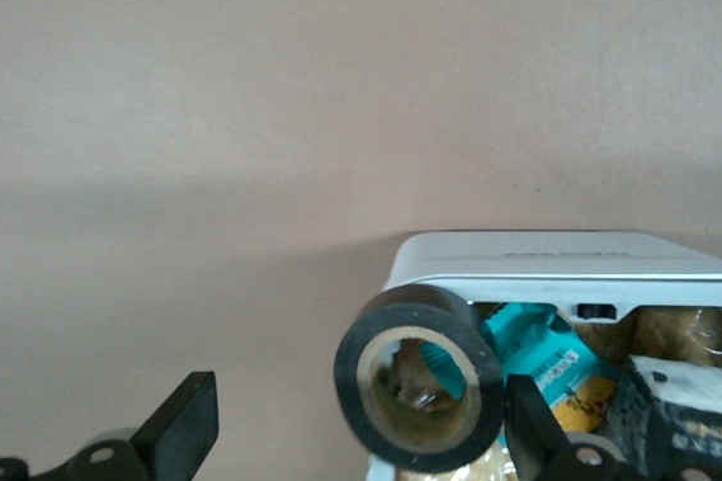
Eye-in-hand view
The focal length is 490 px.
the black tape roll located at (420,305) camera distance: 6 in.
